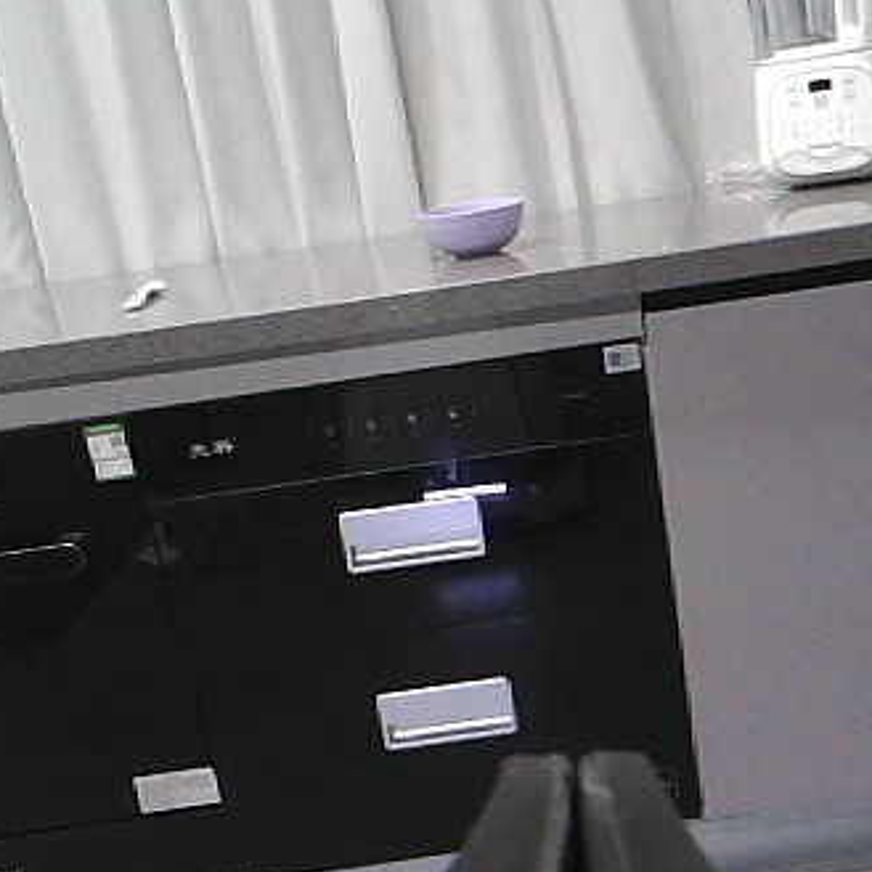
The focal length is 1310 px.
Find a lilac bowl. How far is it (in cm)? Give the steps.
Pixel: (481, 226)
Opposite edges: (425, 227), (518, 227)
Size in the image = 518 - 425 = 93 px
True size: about 11.2 cm
Distance = focal length * true size / size in the image = 1310 * 11.2 / 93 = 157.8 cm
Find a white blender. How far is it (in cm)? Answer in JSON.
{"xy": [833, 88], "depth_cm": 171.0}
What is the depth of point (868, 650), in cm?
159.3
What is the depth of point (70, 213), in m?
2.025
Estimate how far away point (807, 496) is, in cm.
152.2
